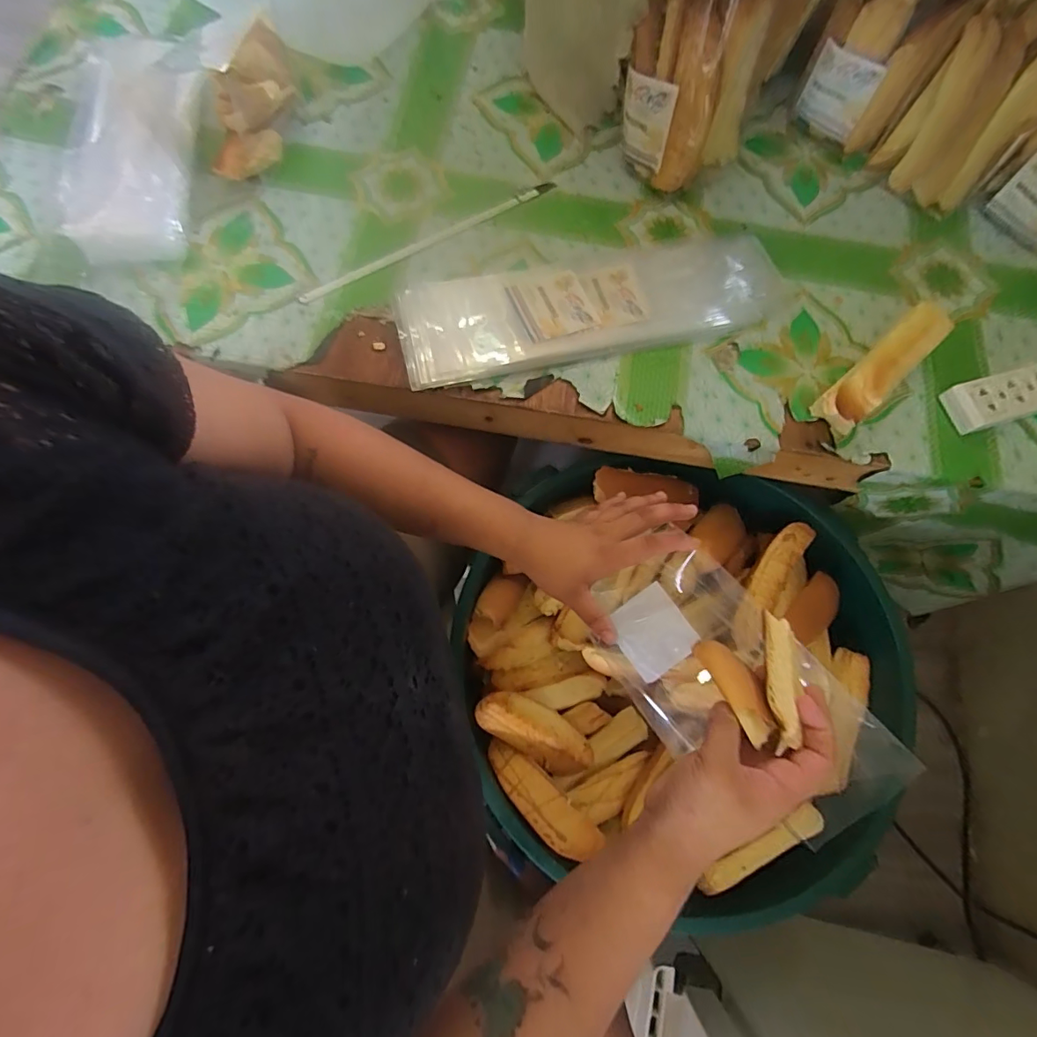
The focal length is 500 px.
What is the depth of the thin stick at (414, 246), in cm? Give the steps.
Edge pixels: (299, 302), (555, 184)
True size ~ 29.3 cm
Size in the image = sqrt((555 - 299)**2 + (302 - 184)**2) = 282 px
Distance from the camera = focal length * true size / size in the image = 500 * 29.3 / 282 = 52.0 cm
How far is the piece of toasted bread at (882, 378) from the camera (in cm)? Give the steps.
Edge pixels: (828, 425), (945, 309)
True size ~ 14.9 cm
Size in the image = sqrt((945 - 828)**2 + (425 - 309)**2) = 165 px
Distance from the camera = focal length * true size / size in the image = 500 * 14.9 / 165 = 45.2 cm
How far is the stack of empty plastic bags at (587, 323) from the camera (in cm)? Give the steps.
Edge pixels: (400, 344), (779, 281)
True size ~ 37.4 cm
Size in the image = sqrt((779 - 400)**2 + (344 - 281)**2) = 384 px
Distance from the camera = focal length * true size / size in the image = 500 * 37.4 / 384 = 48.7 cm
